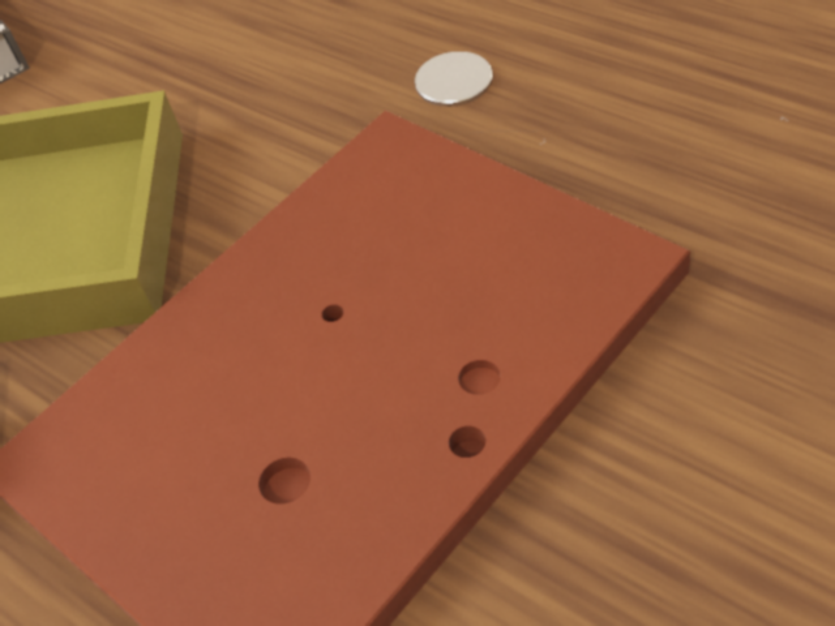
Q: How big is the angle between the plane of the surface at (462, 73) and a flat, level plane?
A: 0°
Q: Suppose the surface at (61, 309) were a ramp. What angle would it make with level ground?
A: 90°
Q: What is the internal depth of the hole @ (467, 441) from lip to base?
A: 0.6 centimeters
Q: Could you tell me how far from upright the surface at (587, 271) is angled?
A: 90°
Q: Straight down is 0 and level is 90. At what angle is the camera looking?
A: 40°
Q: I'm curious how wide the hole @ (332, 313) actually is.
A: 0.6 centimeters
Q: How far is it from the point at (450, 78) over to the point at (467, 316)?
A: 9.6 centimeters
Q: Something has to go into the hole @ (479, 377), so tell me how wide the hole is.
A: 1.0 centimeters
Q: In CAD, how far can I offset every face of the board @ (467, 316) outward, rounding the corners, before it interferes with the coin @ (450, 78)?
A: 1.5 centimeters
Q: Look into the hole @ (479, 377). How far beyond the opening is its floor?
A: 0.3 centimeters
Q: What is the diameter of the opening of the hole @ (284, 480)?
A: 1.2 centimeters
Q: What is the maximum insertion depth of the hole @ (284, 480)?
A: 0.5 centimeters
